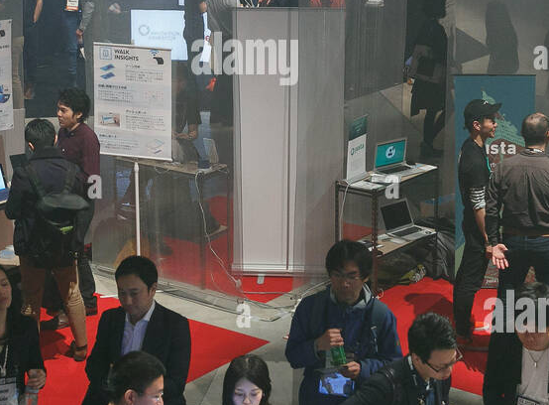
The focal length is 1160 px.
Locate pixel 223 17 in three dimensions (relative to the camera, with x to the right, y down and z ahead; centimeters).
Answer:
(-34, -123, 765)

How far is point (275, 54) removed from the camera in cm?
738

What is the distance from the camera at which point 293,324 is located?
193 inches

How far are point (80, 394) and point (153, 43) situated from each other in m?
4.29

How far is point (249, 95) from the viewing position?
747cm

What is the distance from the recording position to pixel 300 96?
7.46 metres

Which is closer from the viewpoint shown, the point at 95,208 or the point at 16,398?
the point at 16,398

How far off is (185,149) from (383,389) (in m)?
3.86

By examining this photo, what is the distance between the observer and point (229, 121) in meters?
8.61

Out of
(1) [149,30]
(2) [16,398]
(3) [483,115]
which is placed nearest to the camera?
(2) [16,398]

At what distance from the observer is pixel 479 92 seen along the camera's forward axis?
736 cm

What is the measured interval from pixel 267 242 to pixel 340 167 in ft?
2.27

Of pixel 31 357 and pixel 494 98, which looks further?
pixel 494 98

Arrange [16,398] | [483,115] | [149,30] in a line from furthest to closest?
[149,30] → [483,115] → [16,398]

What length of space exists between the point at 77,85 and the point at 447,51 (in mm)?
3386

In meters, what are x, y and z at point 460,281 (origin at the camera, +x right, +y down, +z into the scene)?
(1.10, 0.46, 7.00)

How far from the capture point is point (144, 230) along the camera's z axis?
310 inches

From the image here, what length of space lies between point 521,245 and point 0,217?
3.66m

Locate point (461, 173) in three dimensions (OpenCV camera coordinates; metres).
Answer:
(1.11, -0.18, 6.97)

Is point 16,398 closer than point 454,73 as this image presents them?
Yes

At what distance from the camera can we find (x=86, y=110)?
7.13 meters

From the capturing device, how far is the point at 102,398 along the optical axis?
454 cm

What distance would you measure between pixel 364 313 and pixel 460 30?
12.9 ft
